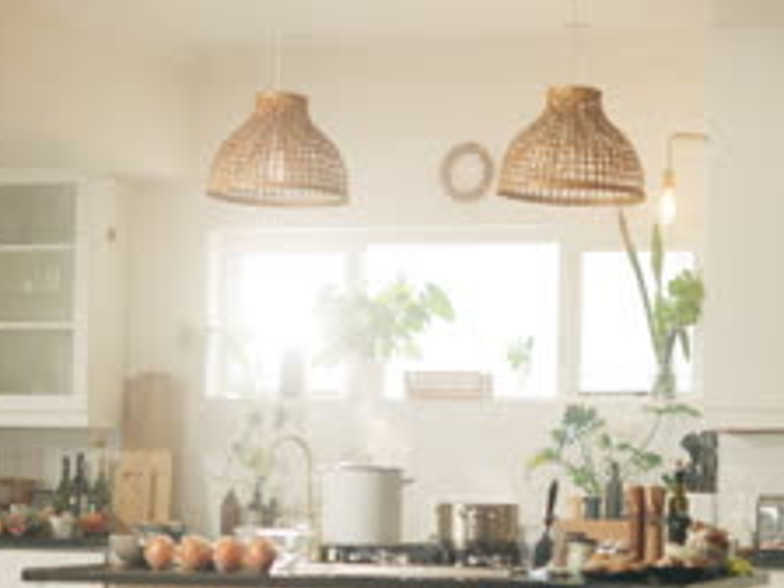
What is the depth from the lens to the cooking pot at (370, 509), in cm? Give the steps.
Edges: (320, 504), (403, 504)
True size across the line of sight ≈ 23.1 cm
Apparent size = 403 - 320 = 83 px
Focal length ≈ 1880 px
Distance from the camera = focal length · true size / apparent size = 1880 · 23.1 / 83 = 523.2 cm
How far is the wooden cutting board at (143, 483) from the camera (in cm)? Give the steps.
Edges: (140, 449), (140, 526)
True size across the line of sight ≈ 31.7 cm
Apparent size = 526 - 449 = 77 px
Distance from the camera = focal length · true size / apparent size = 1880 · 31.7 / 77 = 774.0 cm
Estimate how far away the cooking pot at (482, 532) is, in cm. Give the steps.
Edges: (436, 529), (520, 529)
True size across the line of sight ≈ 23.5 cm
Apparent size = 520 - 436 = 84 px
Distance from the camera = focal length · true size / apparent size = 1880 · 23.5 / 84 = 526.0 cm
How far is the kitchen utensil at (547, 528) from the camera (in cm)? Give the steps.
Edges: (558, 480), (538, 568)
True size across the line of sight ≈ 24.9 cm
Apparent size = √((558 - 538)² + (568 - 480)²) = 90 px
Distance from the camera = focal length · true size / apparent size = 1880 · 24.9 / 90 = 520.1 cm
